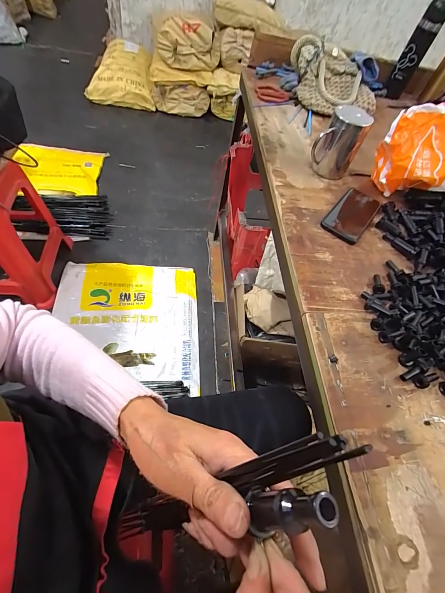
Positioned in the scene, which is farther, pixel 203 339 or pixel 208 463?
pixel 203 339

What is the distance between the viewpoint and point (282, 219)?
536 mm

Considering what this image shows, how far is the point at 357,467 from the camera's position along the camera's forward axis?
0.324 meters

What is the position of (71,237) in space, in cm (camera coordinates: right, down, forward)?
(-69.7, -27.1, 132.1)

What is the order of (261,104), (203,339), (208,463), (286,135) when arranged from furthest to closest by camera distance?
(203,339)
(261,104)
(286,135)
(208,463)

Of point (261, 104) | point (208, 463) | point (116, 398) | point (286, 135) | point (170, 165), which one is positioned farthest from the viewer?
point (170, 165)

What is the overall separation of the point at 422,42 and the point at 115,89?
68.04 inches

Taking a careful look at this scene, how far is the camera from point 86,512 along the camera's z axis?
0.340 meters

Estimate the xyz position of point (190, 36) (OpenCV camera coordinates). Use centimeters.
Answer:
(-18.3, -148.4, 163.3)

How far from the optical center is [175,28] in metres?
1.606

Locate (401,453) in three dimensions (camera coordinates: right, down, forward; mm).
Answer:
(212, 186, 340)

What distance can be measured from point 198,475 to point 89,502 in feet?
0.848

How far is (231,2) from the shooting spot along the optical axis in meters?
1.623

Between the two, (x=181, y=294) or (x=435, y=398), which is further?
(x=181, y=294)

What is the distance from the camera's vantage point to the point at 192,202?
161.0cm

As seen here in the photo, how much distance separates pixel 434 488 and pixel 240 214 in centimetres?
73.9

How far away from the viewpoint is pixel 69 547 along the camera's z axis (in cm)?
30.6

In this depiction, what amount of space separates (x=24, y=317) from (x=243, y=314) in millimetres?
742

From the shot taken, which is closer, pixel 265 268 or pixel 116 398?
pixel 116 398

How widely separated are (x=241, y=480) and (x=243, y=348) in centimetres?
81.3

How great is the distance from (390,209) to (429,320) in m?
0.249

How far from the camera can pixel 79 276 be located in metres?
1.195

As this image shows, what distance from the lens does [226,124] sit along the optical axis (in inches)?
79.84
